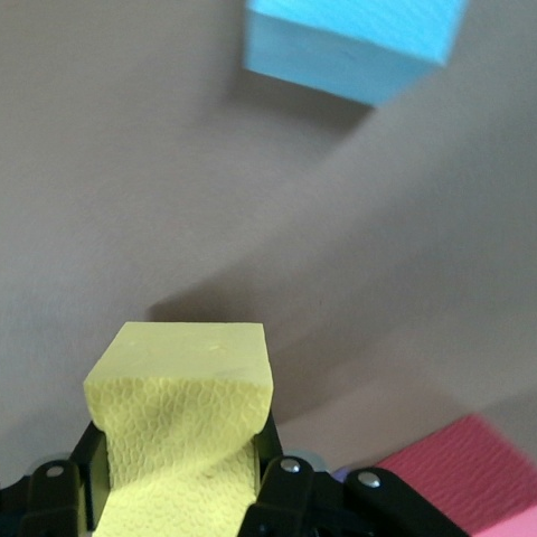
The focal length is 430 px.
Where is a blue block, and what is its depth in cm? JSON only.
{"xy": [359, 50], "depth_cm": 13.4}
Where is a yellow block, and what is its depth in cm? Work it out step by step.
Position in the image: (178, 392)
Edge pixels: (101, 429), (261, 429)
Size in the image = 261 - 101 = 160 px
Real size ≈ 5.1 cm
Distance = focal length × real size / size in the image = 430 × 5.1 / 160 = 13.7 cm
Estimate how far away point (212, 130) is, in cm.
19.2
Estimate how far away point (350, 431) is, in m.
0.209
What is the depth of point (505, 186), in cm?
18.8
